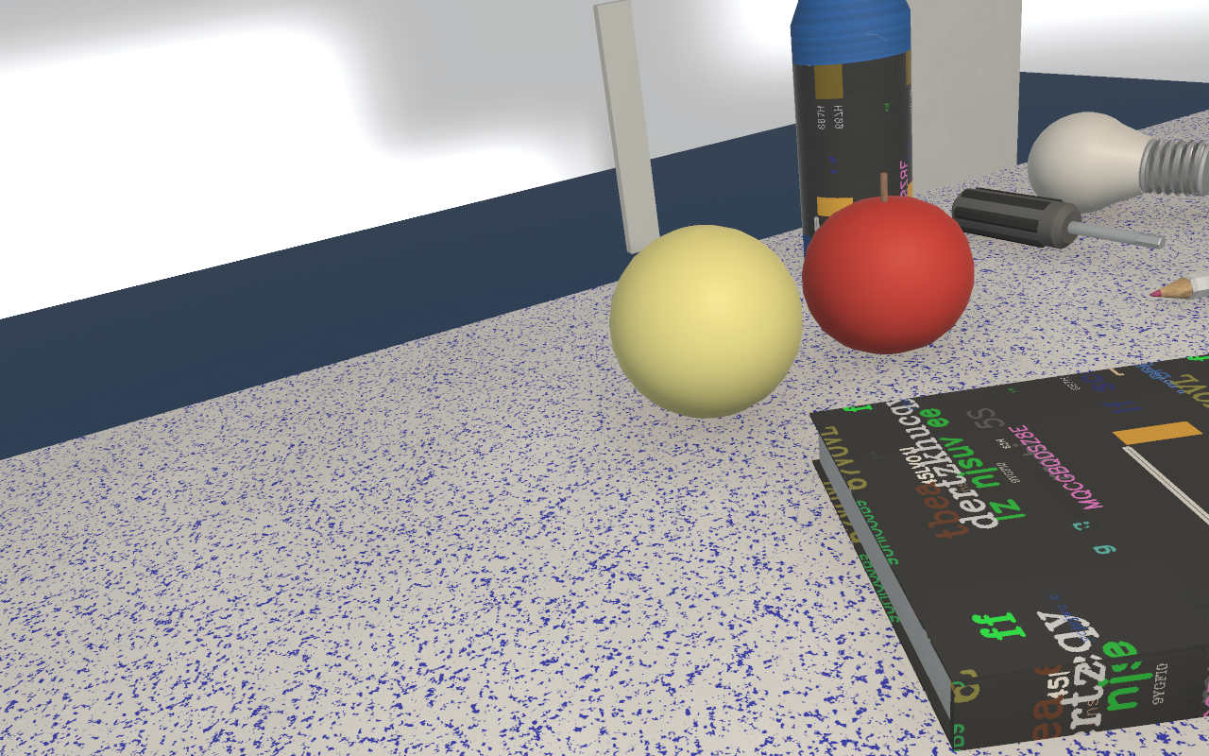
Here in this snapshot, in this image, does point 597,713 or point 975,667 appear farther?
point 597,713

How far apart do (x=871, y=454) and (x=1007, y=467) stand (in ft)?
0.115

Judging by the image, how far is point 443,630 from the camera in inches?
9.89

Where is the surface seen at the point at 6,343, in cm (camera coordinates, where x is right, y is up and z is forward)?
(-235.6, 13.6, 375.3)

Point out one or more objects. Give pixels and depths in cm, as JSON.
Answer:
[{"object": "screwdriver", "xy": [1034, 220], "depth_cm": 43.6}, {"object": "bulb", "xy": [1112, 163], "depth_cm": 44.9}]

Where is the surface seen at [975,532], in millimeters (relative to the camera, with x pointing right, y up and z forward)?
(88, -37, 227)

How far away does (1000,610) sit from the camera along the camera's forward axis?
0.661 feet

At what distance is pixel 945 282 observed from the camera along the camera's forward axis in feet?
1.092

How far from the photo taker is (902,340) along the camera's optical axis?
34.4 cm

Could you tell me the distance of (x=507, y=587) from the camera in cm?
26.5

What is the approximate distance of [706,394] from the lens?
0.310m

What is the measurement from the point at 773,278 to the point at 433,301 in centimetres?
322.8

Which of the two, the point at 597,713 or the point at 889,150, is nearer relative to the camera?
the point at 597,713

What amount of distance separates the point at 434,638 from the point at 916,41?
5.379 ft

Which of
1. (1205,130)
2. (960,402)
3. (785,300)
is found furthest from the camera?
(1205,130)

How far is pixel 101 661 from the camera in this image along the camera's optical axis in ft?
0.854

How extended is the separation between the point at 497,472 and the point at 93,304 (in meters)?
4.348

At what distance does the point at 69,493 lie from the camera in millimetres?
358
